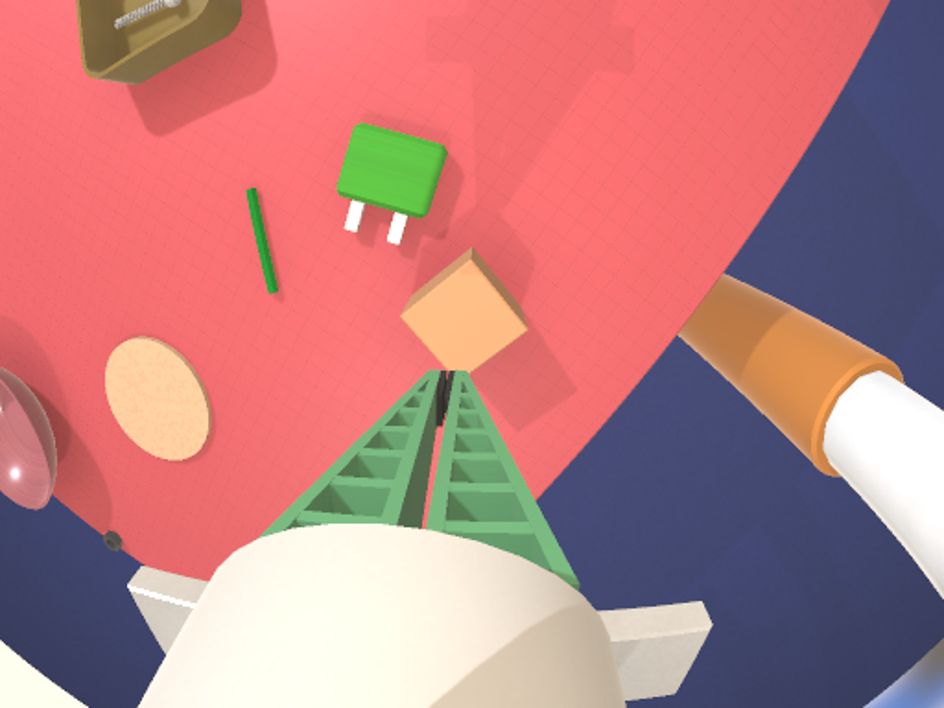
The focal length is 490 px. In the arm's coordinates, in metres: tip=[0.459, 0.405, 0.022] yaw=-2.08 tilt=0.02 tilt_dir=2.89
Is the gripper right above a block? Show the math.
Block: pixel (465, 314)
Spot straight below the gripper: (455, 336)
Offset right in the image ~ 0.004 m
Offset up in the image ~ 0.010 m
Image right, in the arm's axes = (cos(yaw), sin(yaw)) = (cos(-2.08), sin(-2.08)) = (-0.487, -0.873)
Image up, in the arm's axes = (-sin(yaw), cos(yaw)) = (0.873, -0.487)
Move = offset right * image right + offset up * image up = 0.004 * (-0.487, -0.873) + 0.010 * (0.873, -0.487) = (0.007, -0.008) m
Goal = tip + move = (0.459, 0.405) + (0.007, -0.008) = (0.466, 0.397) m
Length of the move = sqrt(0.007**2 + (-0.008)**2) = 0.011 m
Lined up (within 0.02 m)? 0.011 < 0.02, so yes
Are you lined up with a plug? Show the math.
Plug: pixel (389, 176)
Spot straight below the gripper: (455, 336)
Offset right in the image ~ -0.032 m
Offset up in the image ~ 0.069 m
Image right, in the arm's axes = (cos(yaw), sin(yaw)) = (cos(-2.08), sin(-2.08)) = (-0.487, -0.873)
Image up, in the arm's axes = (-sin(yaw), cos(yaw)) = (0.873, -0.487)
Move = offset right * image right + offset up * image up = -0.032 * (-0.487, -0.873) + 0.069 * (0.873, -0.487) = (0.076, -0.006) m
Goal = tip + move = (0.459, 0.405) + (0.076, -0.006) = (0.535, 0.399) m
Length of the move = sqrt(0.076**2 + (-0.006)**2) = 0.076 m
Lined up (within 0.02 m)? 0.076 >= 0.02, so no
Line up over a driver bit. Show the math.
Driver bit: pixel (260, 240)
Spot straight below the gripper: (455, 336)
Offset right in the image ~ -0.103 m
Offset up in the image ~ 0.040 m
Image right, in the arm's axes = (cos(yaw), sin(yaw)) = (cos(-2.08), sin(-2.08)) = (-0.487, -0.873)
Image up, in the arm's axes = (-sin(yaw), cos(yaw)) = (0.873, -0.487)
Move = offset right * image right + offset up * image up = -0.103 * (-0.487, -0.873) + 0.040 * (0.873, -0.487) = (0.085, 0.070) m
Goal = tip + move = (0.459, 0.405) + (0.085, 0.070) = (0.544, 0.475) m
Length of the move = sqrt(0.085**2 + 0.070**2) = 0.110 m
Lined up already (within 0.02 m)? 0.110 >= 0.02, so no
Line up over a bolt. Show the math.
Bolt: pixel (144, 11)
Spot straight below the gripper: (455, 336)
Offset right in the image ~ -0.176 m
Offset up in the image ~ 0.179 m
Image right, in the arm's axes = (cos(yaw), sin(yaw)) = (cos(-2.08), sin(-2.08)) = (-0.487, -0.873)
Image up, in the arm's axes = (-sin(yaw), cos(yaw)) = (0.873, -0.487)
Move = offset right * image right + offset up * image up = -0.176 * (-0.487, -0.873) + 0.179 * (0.873, -0.487) = (0.242, 0.066) m
Goal = tip + move = (0.459, 0.405) + (0.242, 0.066) = (0.701, 0.471) m
Length of the move = sqrt(0.242**2 + 0.066**2) = 0.251 m
Lined up already (within 0.02 m)? 0.251 >= 0.02, so no
